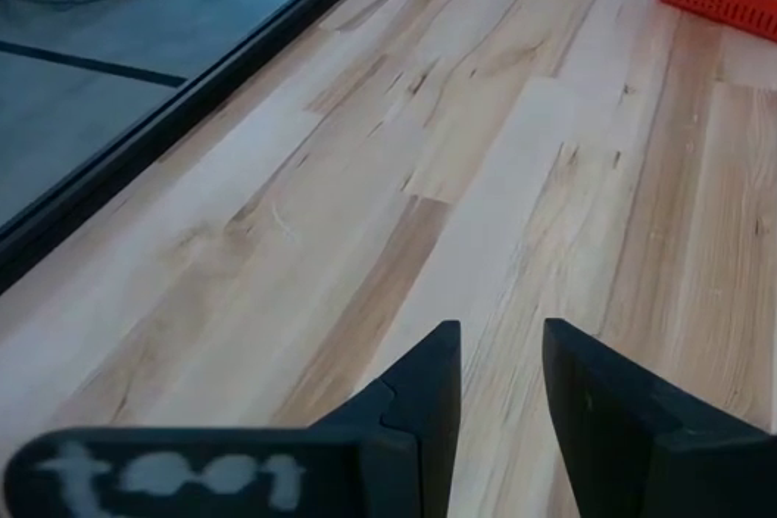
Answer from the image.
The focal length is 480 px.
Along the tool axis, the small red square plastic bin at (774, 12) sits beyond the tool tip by 304 mm.
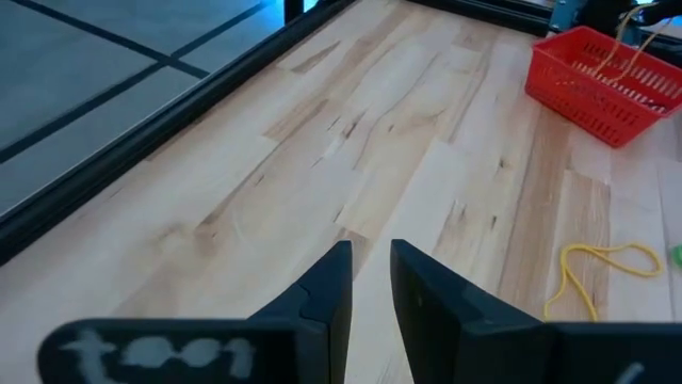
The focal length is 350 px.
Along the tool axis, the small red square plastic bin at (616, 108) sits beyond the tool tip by 263 mm.
